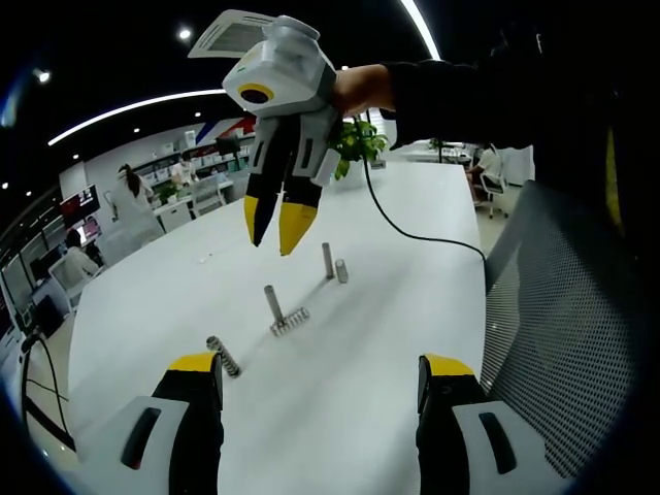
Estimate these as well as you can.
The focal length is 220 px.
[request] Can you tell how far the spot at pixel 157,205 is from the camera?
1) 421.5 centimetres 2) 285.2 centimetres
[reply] 2) 285.2 centimetres
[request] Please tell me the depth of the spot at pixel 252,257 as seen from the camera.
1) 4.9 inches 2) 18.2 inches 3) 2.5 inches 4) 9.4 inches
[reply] 2) 18.2 inches
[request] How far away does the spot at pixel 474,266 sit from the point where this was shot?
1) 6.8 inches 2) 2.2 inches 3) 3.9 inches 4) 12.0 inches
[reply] 4) 12.0 inches
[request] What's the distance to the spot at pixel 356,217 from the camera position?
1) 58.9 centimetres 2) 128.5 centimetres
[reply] 1) 58.9 centimetres
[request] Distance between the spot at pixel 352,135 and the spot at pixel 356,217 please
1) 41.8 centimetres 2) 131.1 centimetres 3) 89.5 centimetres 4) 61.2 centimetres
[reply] 1) 41.8 centimetres
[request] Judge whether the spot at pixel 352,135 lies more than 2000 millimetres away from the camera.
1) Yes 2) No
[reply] 2) No
